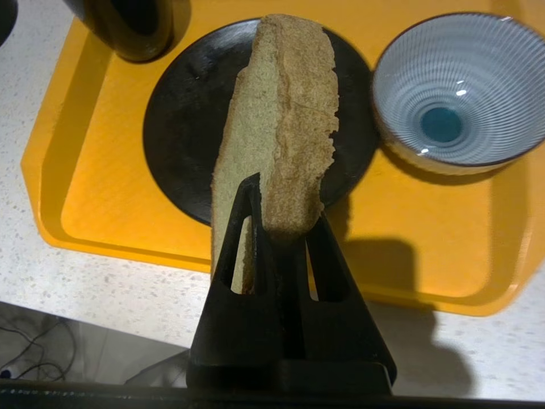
is point (535, 42) nearer to camera compared to point (58, 214)
Write 1 for yes and 0 for no. 1
camera to point (158, 126) distance pls 0.313m.
Give the depth of point (456, 63) relative to the camera. 0.280m.
